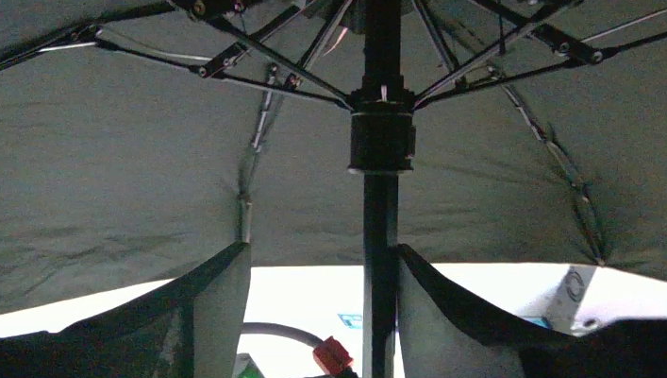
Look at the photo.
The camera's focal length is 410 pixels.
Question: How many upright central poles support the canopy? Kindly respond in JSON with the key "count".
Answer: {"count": 1}

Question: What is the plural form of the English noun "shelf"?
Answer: Shelves

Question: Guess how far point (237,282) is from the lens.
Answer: ~12.7 centimetres

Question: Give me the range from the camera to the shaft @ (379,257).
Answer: ~13.4 centimetres

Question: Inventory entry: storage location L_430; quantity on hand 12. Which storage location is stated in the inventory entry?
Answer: L_430

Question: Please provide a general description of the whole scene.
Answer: The photograph shows the underside of an open, dark umbrella, with its central shaft and folding metal framework in view. Dark gripper fingers extend in from the lower left and lower right. Beneath the edge of the canopy is a bright background with a dark curved tube or cable ending in a reddish piece.

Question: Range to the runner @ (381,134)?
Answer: ~13.0 centimetres

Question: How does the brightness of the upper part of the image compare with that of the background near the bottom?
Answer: The upper part is dim, whereas the background near the bottom is very bright and appears overexposed.

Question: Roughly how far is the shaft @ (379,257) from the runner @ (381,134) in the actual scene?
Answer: ~4.0 centimetres

